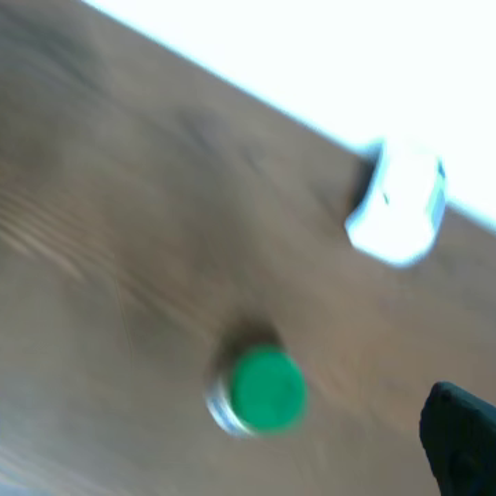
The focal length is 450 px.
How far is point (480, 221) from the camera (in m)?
0.66
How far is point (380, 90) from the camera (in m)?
0.55
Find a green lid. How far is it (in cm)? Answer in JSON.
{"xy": [267, 387], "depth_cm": 37.6}
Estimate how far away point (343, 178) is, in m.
0.61
